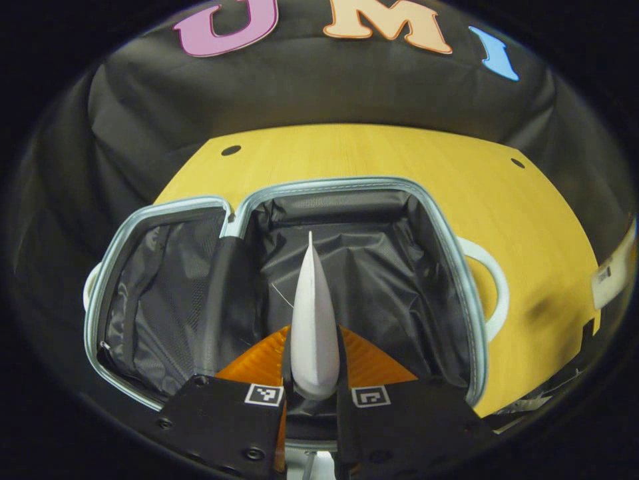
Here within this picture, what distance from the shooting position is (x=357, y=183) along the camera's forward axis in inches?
9.47

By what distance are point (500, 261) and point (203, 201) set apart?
0.438 metres

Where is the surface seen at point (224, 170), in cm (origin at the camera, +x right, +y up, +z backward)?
(-20.8, 17.5, -41.4)

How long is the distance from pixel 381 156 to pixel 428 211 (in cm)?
25.2

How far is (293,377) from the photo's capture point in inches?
3.17

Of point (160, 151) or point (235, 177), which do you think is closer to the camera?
point (235, 177)

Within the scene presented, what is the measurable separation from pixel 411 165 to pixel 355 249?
10.44 inches

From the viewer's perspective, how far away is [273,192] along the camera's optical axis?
0.248m

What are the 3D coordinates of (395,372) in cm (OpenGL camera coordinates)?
(3.6, -7.1, -7.8)

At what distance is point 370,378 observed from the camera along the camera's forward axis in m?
0.075

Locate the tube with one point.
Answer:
(313, 320)

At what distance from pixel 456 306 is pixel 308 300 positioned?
14.1cm

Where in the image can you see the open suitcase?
(459, 267)

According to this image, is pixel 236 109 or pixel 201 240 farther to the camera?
pixel 236 109

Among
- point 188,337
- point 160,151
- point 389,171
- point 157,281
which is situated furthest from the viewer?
point 160,151

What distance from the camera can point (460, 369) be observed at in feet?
0.407

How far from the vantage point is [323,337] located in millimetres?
95

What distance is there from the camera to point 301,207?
0.261 meters

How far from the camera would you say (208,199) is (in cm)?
24.2
